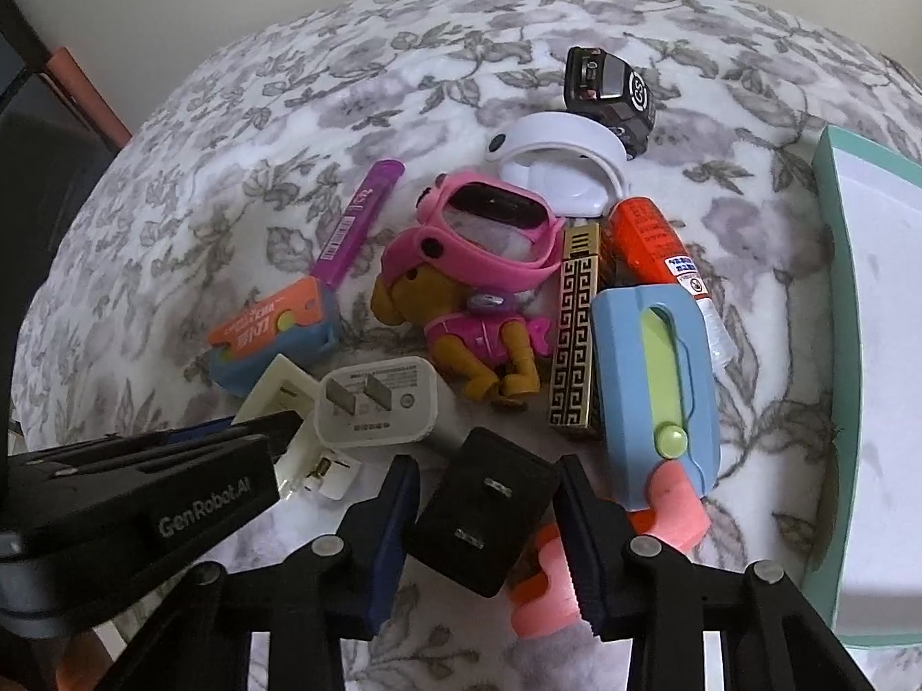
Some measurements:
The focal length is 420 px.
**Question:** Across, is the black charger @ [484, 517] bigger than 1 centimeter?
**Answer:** Yes.

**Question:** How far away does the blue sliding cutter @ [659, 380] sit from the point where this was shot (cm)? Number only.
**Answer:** 12.3

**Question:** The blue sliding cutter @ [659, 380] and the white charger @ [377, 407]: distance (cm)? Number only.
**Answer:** 8.7

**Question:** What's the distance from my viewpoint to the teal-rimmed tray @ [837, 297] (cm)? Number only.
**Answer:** 13.0

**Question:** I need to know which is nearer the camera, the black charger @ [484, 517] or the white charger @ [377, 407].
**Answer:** black charger

